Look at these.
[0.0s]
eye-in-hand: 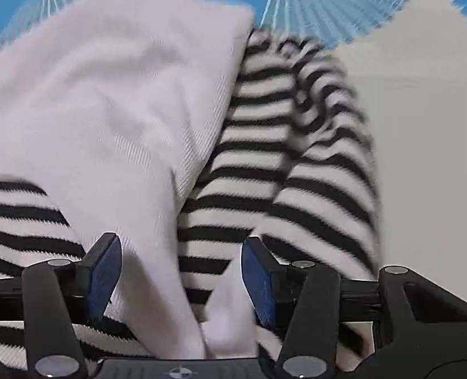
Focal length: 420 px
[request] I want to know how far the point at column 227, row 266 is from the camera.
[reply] 192 millimeters
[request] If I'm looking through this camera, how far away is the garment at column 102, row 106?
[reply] 214 millimeters
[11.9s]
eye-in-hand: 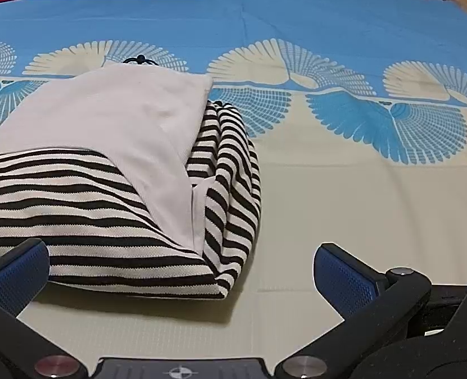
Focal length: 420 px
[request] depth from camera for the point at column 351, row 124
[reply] 553 millimeters
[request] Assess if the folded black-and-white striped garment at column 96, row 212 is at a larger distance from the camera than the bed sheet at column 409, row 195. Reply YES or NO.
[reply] NO
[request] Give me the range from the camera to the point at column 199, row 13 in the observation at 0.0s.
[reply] 242 millimeters
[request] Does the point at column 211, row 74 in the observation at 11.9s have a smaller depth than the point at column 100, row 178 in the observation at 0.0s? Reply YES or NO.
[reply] NO
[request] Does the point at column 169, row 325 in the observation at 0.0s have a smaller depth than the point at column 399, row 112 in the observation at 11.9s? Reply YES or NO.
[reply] YES
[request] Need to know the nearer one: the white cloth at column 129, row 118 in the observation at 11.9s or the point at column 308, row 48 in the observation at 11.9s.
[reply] the white cloth at column 129, row 118 in the observation at 11.9s
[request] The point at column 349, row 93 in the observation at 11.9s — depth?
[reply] 618 millimeters
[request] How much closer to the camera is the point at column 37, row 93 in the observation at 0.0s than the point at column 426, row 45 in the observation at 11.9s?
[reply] 579 millimeters
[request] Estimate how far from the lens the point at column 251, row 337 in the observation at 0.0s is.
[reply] 171 millimeters
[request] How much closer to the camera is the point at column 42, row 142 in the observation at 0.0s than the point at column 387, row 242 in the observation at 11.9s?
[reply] 198 millimeters
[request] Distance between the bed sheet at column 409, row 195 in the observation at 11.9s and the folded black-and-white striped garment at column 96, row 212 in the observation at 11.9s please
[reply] 340 millimeters
